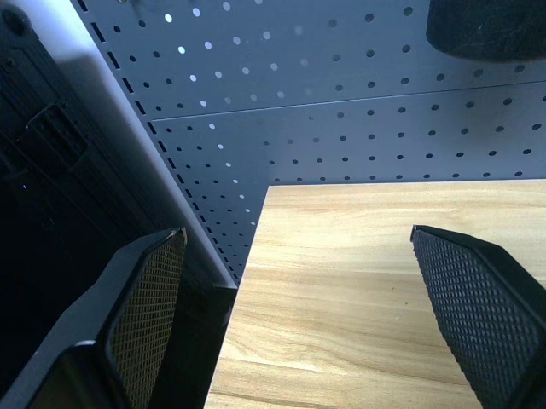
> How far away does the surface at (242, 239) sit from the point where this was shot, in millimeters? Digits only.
546
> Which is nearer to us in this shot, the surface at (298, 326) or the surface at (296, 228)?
surface at (298, 326)
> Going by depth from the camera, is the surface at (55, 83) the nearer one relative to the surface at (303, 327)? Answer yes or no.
no
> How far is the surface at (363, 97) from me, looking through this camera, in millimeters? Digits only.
293
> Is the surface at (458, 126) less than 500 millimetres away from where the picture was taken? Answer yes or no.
yes
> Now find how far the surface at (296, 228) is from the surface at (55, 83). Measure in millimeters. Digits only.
298
